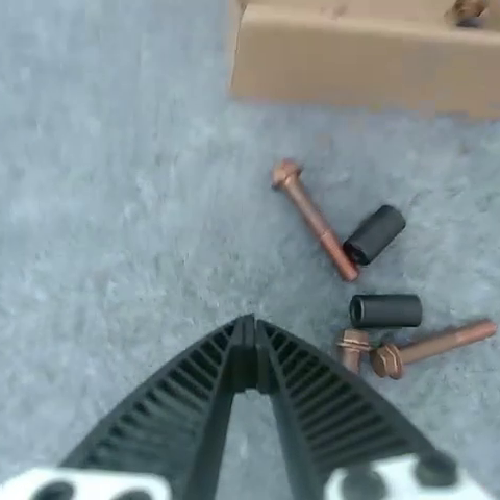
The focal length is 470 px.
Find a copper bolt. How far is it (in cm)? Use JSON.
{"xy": [286, 172], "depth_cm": 25.6}
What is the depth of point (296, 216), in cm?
26.6
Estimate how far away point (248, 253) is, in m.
0.254
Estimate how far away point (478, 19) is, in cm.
33.8
